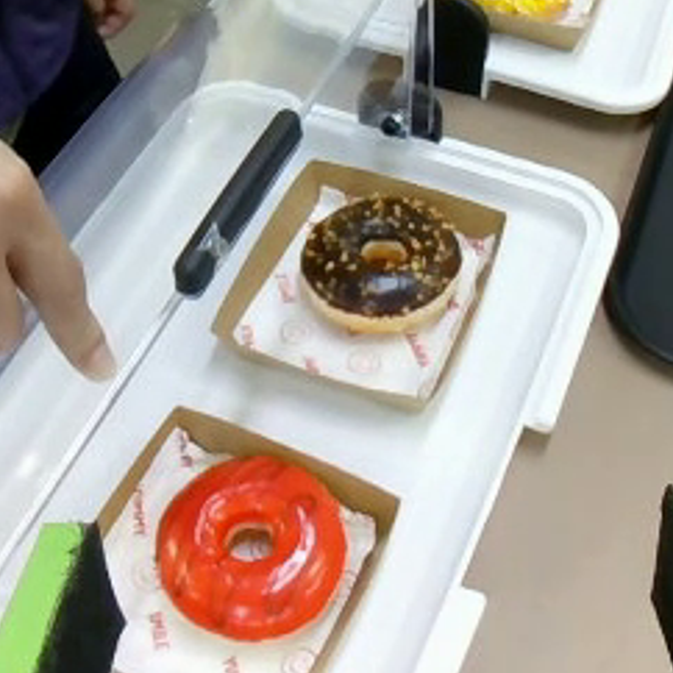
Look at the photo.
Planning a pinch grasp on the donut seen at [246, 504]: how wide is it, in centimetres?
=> About 8.8 centimetres
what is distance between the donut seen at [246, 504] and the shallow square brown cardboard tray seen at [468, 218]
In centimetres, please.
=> About 23.5 centimetres
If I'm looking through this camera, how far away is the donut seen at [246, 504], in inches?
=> About 18.5 inches
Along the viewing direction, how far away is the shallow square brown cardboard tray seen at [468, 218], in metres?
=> About 0.611 metres
